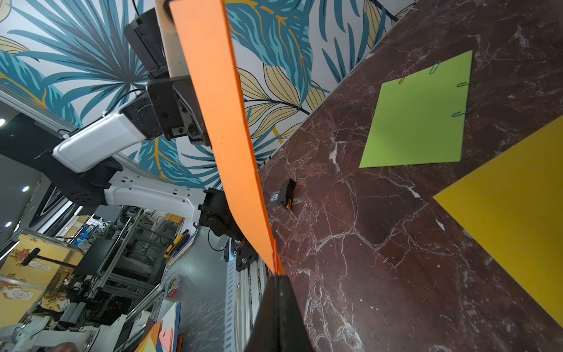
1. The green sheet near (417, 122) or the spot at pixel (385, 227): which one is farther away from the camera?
green sheet near (417, 122)
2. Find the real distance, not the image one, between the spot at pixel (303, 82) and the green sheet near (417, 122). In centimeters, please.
41.9
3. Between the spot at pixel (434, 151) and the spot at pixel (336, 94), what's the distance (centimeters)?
35.4
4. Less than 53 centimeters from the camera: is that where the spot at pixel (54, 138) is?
No.
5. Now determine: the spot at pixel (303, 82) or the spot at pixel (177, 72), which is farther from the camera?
spot at pixel (303, 82)
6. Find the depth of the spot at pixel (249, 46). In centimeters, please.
59.5
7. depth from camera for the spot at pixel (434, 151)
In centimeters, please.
29.7
